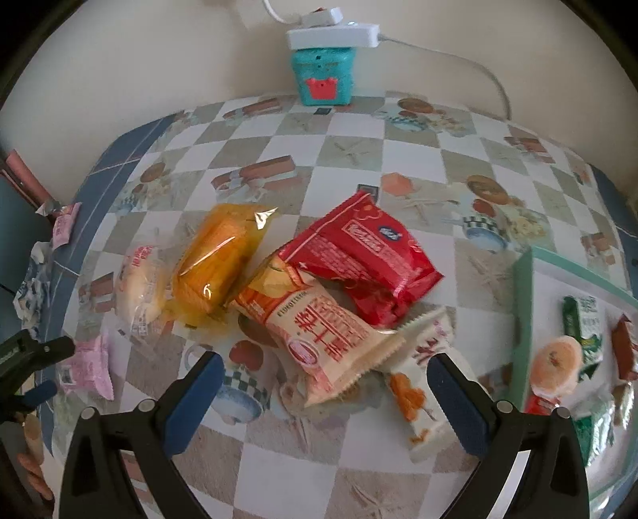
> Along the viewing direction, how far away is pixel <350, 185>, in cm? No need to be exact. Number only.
21
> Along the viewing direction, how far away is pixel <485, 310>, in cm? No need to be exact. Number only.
16
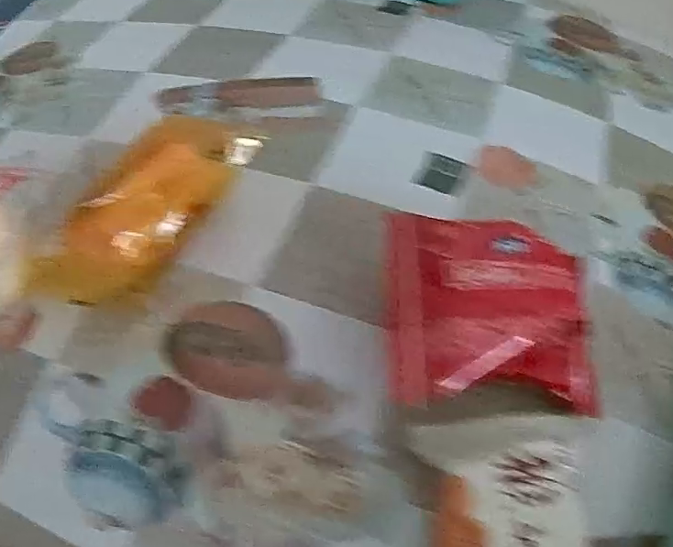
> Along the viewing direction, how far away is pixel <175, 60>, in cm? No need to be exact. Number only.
33
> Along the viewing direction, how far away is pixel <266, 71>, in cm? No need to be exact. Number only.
32
